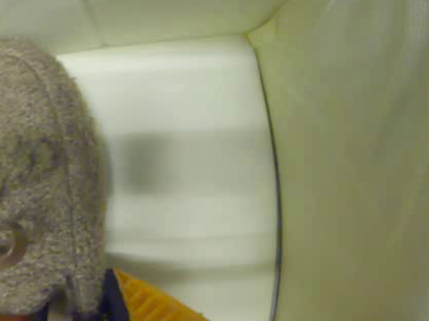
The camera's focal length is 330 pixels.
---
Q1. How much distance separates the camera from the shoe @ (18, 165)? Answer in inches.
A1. Maybe 4.0 inches.

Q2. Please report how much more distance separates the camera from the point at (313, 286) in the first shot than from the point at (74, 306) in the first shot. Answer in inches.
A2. Depth difference is 1.7 inches.

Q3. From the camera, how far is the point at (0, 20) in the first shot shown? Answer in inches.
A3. Looks like 4.4 inches.

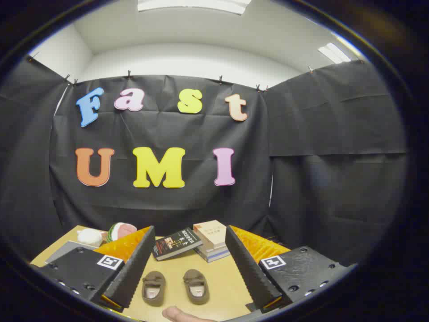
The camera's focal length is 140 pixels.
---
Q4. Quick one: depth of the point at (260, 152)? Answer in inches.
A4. The camera is 44.8 inches from the point at (260, 152).

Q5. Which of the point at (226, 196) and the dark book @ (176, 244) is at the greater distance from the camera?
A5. The point at (226, 196).

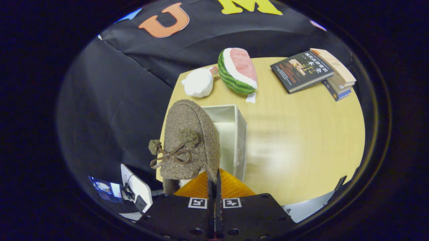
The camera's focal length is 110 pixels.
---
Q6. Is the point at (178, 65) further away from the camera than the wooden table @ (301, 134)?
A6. yes

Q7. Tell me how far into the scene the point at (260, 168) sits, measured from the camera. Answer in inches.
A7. I'd estimate 12.6 inches.

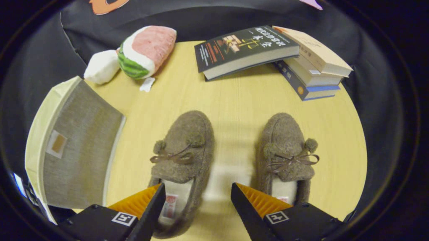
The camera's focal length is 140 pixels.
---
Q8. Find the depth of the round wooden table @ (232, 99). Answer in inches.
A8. Maybe 11.8 inches.

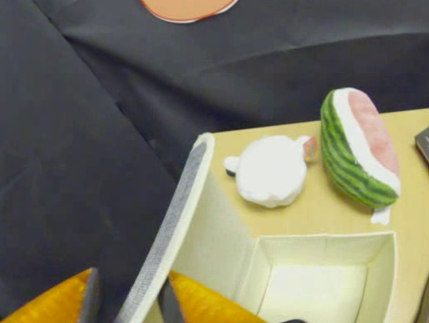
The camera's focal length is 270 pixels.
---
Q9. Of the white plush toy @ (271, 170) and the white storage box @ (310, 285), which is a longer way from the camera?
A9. The white plush toy is further.

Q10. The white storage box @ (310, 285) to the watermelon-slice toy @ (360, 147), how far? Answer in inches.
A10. Roughly 11.2 inches in a straight line.

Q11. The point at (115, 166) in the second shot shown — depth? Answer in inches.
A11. Maybe 32.1 inches.

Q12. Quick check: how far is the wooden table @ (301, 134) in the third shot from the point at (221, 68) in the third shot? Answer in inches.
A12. I'd say 16.5 inches.

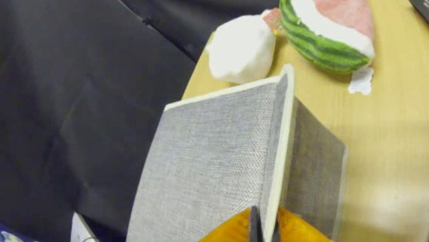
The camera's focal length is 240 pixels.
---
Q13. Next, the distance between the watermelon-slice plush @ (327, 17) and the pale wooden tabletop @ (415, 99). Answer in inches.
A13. Somewhere around 7.4 inches.

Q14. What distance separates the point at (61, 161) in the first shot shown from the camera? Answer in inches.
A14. I'd estimate 4.3 inches.

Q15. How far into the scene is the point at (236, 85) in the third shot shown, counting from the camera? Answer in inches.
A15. Its depth is about 14.8 inches.

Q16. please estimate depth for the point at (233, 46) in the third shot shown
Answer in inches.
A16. Estimated at 19.9 inches.

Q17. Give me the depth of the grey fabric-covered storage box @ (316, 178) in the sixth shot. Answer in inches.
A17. It's about 8.0 inches away.

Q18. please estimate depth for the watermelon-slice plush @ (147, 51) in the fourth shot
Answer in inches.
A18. About 11.2 inches from the camera.

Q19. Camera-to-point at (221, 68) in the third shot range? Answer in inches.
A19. Its depth is about 14.9 inches.

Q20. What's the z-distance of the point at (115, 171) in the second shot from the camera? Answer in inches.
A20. 32.1 inches.

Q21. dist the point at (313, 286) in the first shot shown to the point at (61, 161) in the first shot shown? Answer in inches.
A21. My estimate is 5.2 inches.

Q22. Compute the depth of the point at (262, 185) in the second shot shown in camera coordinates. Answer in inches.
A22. Its depth is about 44.0 inches.

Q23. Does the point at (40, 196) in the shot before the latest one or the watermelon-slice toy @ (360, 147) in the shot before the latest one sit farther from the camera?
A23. The point at (40, 196) in the shot before the latest one, I'd say.

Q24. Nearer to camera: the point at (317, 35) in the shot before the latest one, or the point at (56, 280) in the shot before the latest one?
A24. The point at (317, 35) in the shot before the latest one is nearer.

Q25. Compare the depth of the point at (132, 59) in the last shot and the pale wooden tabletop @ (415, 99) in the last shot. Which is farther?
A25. The point at (132, 59) in the last shot is farther.

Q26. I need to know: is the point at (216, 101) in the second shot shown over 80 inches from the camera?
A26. no

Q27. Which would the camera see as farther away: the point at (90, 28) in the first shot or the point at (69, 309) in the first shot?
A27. The point at (90, 28) in the first shot is further.

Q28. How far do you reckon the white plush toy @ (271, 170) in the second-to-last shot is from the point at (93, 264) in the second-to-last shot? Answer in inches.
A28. 31.8 inches

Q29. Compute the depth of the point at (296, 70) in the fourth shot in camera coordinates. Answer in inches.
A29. Estimated at 11.1 inches.

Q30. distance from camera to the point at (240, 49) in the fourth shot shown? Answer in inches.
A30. 11.3 inches from the camera.

